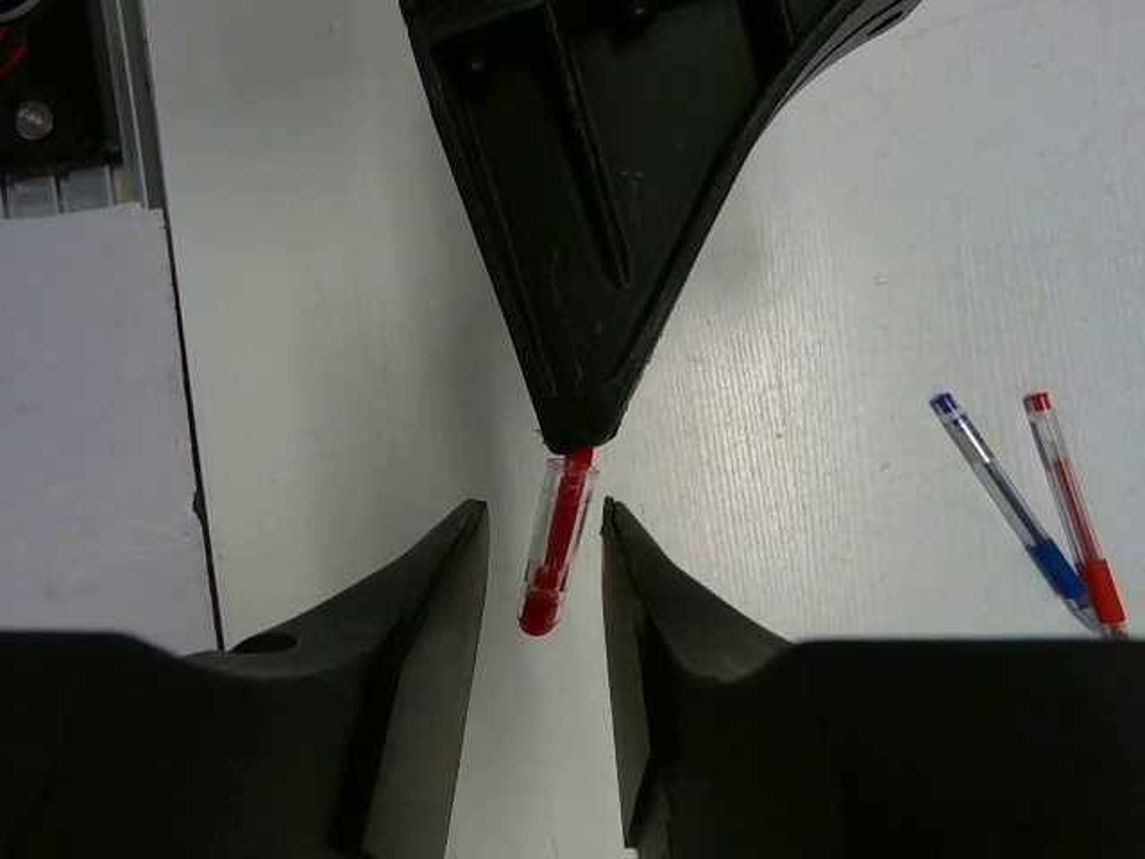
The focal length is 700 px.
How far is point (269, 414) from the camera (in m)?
0.36
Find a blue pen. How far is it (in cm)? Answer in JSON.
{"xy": [1040, 544], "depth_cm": 33.1}
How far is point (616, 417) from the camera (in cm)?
14.1
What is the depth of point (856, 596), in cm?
34.0
